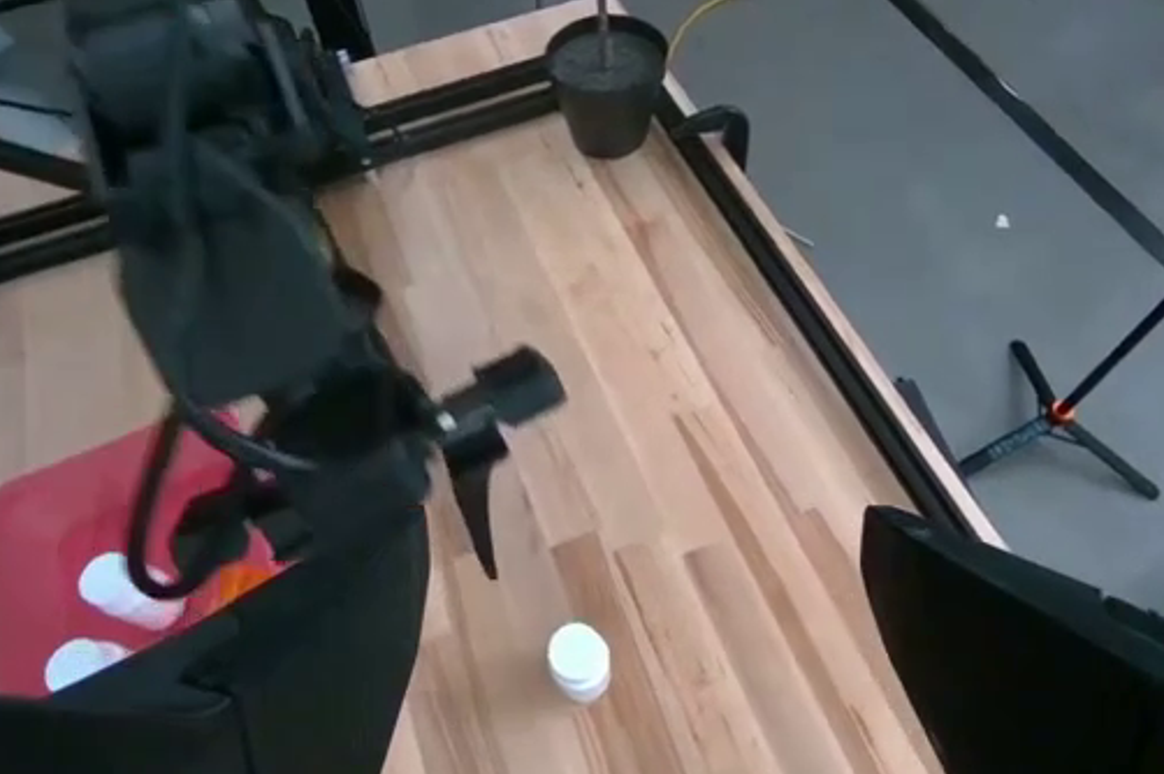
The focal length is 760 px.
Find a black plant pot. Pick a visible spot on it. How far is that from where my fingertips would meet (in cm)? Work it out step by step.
Where the fingertips would meet: at (660, 531), depth ≈ 10.9 cm
Black plant pot: at (606, 89), depth ≈ 70.5 cm
Ahead = object depth − fingertip depth = 70.5 − 10.9 = 59.6 cm
Right of the fingertips ≈ 0.8 cm
Down from the fingertips ≈ -31.3 cm
Distance = √(ahead² + right² + down²) = √(59.6² + 0.8² + (-31.3)²) = 67.3 cm
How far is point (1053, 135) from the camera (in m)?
1.970
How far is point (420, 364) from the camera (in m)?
0.675
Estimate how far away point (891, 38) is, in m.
2.206
